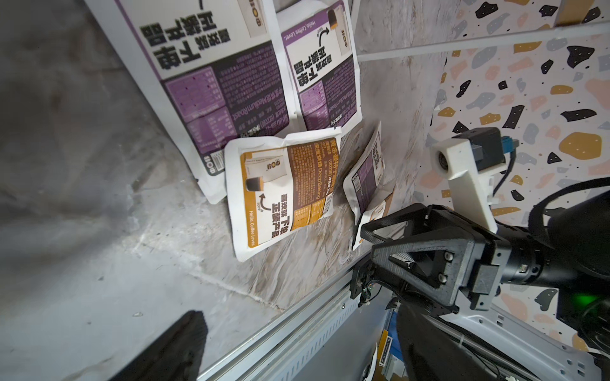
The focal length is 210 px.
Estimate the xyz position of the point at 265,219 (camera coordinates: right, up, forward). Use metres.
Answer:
(-0.030, -0.017, 0.177)

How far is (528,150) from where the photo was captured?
0.524 metres

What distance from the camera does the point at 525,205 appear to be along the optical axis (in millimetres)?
538

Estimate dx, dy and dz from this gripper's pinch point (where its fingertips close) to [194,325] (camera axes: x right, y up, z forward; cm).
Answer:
(-4.2, 0.4, -1.2)

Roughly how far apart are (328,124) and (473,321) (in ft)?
1.254

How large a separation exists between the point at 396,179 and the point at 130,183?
464mm

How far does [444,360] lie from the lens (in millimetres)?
64

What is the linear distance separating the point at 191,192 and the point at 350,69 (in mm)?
181

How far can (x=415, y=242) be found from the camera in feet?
0.667

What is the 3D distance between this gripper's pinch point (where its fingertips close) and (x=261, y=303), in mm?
141

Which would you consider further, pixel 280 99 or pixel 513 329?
pixel 513 329

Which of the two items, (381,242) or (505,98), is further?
(505,98)

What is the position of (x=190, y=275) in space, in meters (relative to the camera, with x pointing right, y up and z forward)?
(-0.079, -0.051, 0.153)

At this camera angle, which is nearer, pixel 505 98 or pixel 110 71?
pixel 110 71

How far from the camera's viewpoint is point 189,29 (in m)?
0.106

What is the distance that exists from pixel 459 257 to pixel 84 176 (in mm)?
263

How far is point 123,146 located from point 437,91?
66.6cm

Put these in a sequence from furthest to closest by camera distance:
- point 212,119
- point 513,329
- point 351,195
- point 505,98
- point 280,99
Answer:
point 505,98 → point 513,329 → point 351,195 → point 280,99 → point 212,119

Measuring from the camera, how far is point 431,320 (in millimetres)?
674

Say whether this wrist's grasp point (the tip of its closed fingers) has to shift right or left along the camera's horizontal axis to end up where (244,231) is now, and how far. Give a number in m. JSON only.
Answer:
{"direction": "left", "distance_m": 0.047}

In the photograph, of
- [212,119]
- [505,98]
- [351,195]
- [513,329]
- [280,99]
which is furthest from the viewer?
[505,98]

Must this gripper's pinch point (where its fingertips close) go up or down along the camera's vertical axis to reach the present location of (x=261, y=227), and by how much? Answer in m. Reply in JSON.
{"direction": "up", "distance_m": 0.028}

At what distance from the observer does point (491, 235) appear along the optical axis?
7.58 inches

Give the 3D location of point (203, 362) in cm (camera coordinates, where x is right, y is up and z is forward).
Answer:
(-8.3, -13.0, 18.1)

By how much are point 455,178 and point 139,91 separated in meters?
0.258

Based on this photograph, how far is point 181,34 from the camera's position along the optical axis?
0.343ft

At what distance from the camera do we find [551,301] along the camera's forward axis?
1.743 ft
